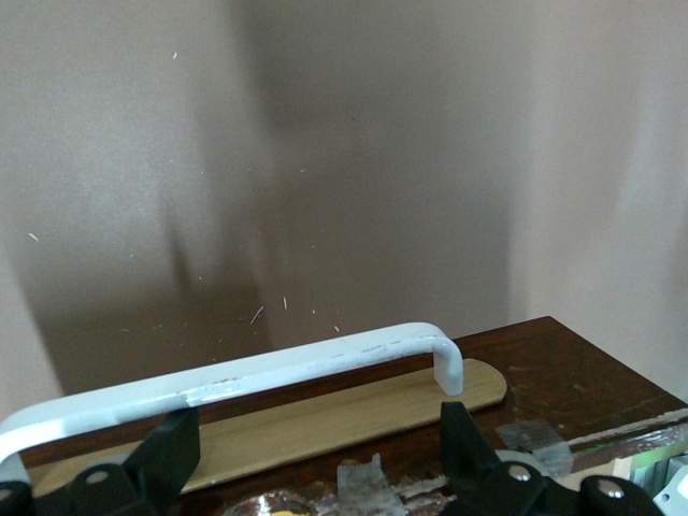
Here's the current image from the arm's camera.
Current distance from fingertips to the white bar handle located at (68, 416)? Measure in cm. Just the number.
8.6
